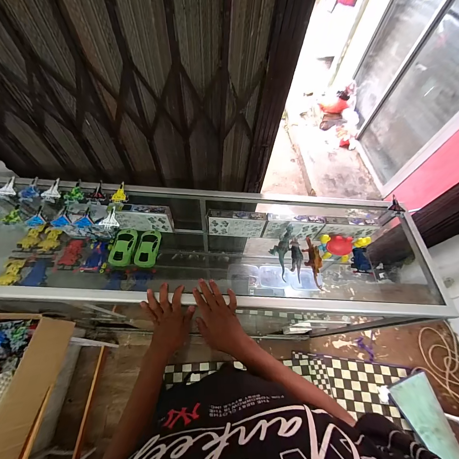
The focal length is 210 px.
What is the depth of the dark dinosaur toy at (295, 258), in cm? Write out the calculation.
Edge pixels: (296, 239), (298, 282)
Physical size ≈ 18.2 cm
Size in the image = √((298 - 296)² + (282 - 239)²) = 43 px
Depth = focal length × physical size / size in the image = 210 × 18.2 / 43 = 88.9 cm
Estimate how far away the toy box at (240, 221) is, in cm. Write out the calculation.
Edge pixels: (207, 222), (265, 225)
Physical size ≈ 24.2 cm
Size in the image = √((265 - 207)² + (225 - 222)²) = 58 px
Depth = focal length × physical size / size in the image = 210 × 24.2 / 58 = 87.6 cm
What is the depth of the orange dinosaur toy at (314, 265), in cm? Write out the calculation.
Edge pixels: (309, 237), (319, 289)
Physical size ≈ 22.1 cm
Size in the image = √((319 - 309)² + (289 - 237)²) = 53 px
Depth = focal length × physical size / size in the image = 210 × 22.1 / 53 = 87.6 cm
